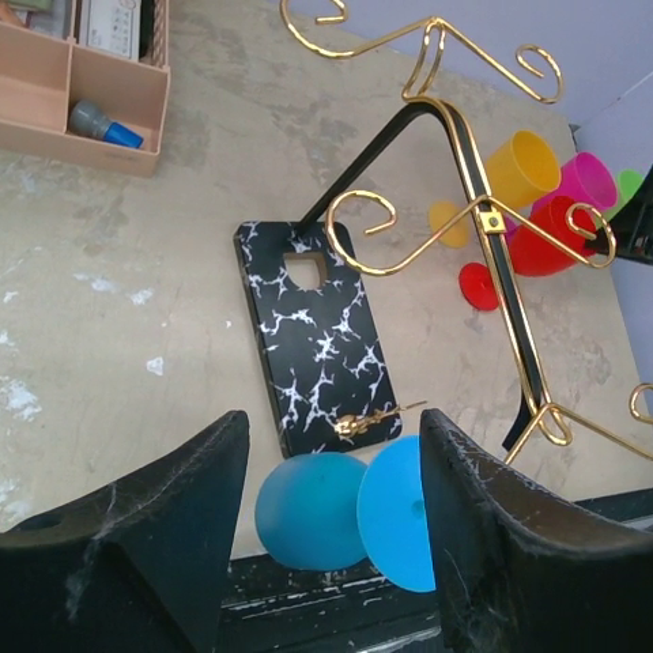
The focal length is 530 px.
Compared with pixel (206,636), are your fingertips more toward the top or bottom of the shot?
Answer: The fingertips are closer to the top edge than pixel (206,636).
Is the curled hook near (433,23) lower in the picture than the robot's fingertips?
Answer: No.
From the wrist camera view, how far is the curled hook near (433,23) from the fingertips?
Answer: 34.9 cm in a straight line.
